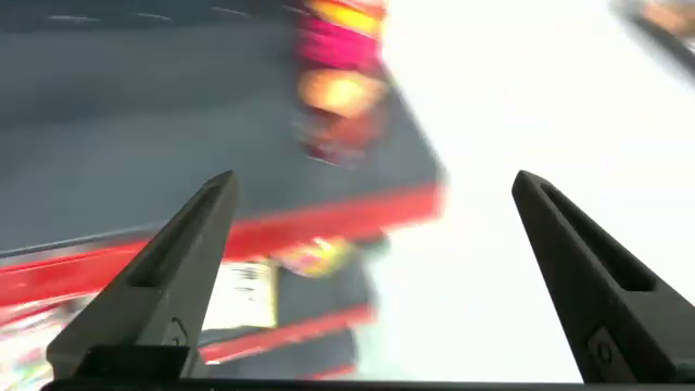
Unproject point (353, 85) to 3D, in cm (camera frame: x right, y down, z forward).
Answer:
(0.7, -8.5, 27.1)

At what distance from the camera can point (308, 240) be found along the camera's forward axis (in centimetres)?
33.0

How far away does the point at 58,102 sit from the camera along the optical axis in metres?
0.356

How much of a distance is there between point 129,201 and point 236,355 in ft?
1.585

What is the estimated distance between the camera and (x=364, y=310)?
2.441 feet

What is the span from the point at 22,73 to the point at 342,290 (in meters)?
0.601

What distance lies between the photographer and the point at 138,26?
0.436 metres

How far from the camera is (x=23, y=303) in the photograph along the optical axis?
0.268 m

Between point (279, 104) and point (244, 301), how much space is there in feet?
1.407

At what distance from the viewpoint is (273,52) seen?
17.48 inches

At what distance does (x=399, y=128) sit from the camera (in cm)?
38.9

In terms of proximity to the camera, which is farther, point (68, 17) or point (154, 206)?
point (68, 17)

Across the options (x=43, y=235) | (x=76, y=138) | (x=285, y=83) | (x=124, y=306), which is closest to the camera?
(x=124, y=306)

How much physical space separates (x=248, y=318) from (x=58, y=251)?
43.6 centimetres

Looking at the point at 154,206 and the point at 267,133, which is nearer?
the point at 154,206

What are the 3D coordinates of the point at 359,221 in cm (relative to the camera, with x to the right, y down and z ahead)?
(1.5, 2.4, 34.2)

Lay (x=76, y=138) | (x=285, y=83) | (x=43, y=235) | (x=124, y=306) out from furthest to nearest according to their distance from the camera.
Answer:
(x=285, y=83), (x=76, y=138), (x=43, y=235), (x=124, y=306)

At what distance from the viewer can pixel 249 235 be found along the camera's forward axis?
30.0 centimetres

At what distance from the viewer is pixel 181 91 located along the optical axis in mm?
385

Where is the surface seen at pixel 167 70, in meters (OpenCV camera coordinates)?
(-0.202, -0.144, 0.403)

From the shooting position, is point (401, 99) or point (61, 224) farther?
point (401, 99)

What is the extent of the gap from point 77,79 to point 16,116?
0.223 ft

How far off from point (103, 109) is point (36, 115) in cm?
5.8
